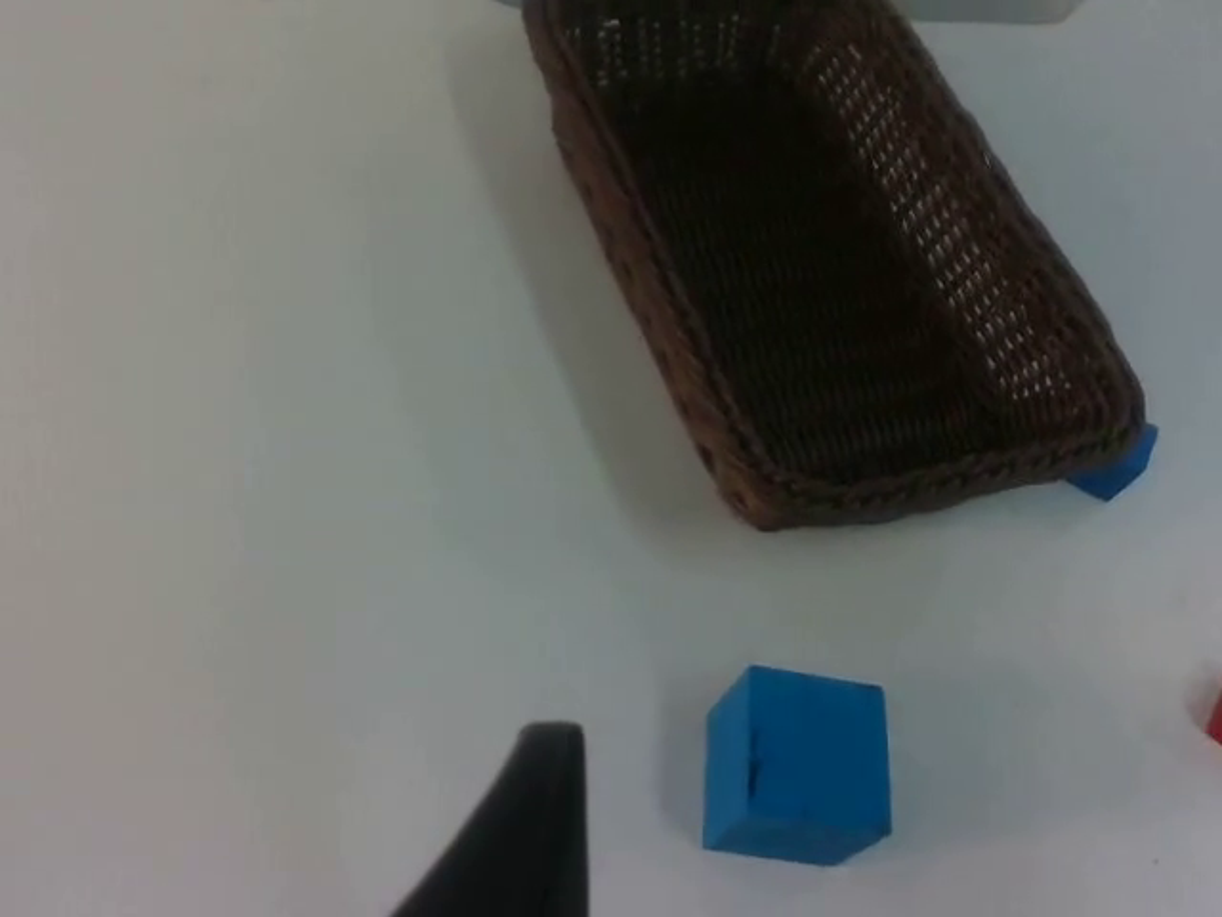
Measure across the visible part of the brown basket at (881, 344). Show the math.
True size ≈ 18.1 cm
Edges: (636, 316), (989, 150)
Size in the image = √((989 - 636)² + (316 - 150)²) = 390 px
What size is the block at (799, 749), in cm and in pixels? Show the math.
True size ≈ 6.5 cm
Edges: (796, 859), (802, 674)
Size in the image = √((802 - 796)² + (859 - 674)²) = 185 px
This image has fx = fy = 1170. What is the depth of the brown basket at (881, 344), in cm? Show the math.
Depth = focal length × true size / size in the image = 1170 × 18.1 / 390 = 54.3 cm
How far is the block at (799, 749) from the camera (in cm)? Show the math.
Depth = focal length × true size / size in the image = 1170 × 6.5 / 185 = 41.1 cm
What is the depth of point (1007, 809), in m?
0.445
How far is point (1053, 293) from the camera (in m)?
0.503
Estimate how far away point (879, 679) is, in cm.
46.0
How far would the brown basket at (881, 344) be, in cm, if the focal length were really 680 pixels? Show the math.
Depth = focal length × true size / size in the image = 680 × 18.1 / 390 = 31.6 cm
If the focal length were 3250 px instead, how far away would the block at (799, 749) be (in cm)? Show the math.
Depth = focal length × true size / size in the image = 3250 × 6.5 / 185 = 114.2 cm
